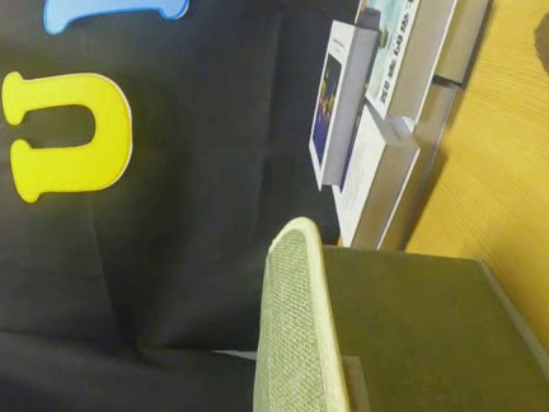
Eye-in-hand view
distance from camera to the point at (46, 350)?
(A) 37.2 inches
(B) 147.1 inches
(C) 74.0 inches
A
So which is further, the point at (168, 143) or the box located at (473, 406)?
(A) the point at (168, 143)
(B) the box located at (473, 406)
A
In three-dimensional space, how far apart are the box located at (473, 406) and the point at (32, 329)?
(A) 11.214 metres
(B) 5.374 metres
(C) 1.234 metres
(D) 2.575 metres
C
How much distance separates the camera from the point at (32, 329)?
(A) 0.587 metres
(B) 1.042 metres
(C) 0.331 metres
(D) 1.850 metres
B
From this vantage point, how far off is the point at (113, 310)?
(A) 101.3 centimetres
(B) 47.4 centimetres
A
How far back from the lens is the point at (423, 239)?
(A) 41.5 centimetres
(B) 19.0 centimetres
A
